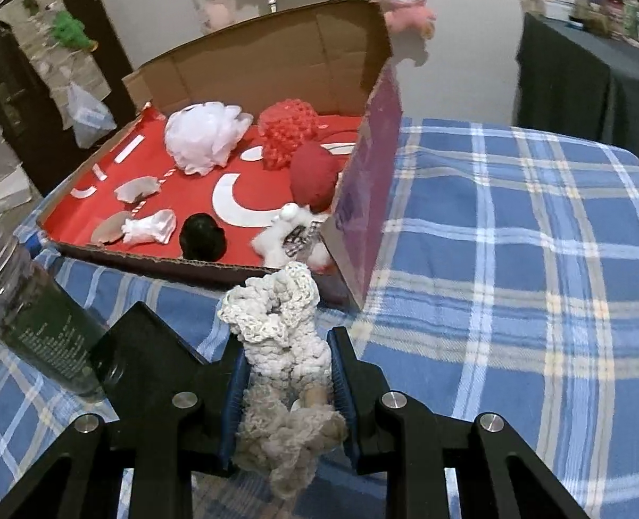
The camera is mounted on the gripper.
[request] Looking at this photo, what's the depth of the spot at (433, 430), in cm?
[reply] It's about 6.7 cm away.
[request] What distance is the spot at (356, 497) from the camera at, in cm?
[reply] Looks like 11.7 cm.
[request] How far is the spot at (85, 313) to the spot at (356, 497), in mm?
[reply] I get 193 mm.
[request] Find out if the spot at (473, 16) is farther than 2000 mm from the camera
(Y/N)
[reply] N
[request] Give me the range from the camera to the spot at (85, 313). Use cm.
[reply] About 17.4 cm from the camera.
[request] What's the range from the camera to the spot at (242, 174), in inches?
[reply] Depth: 12.6 in.
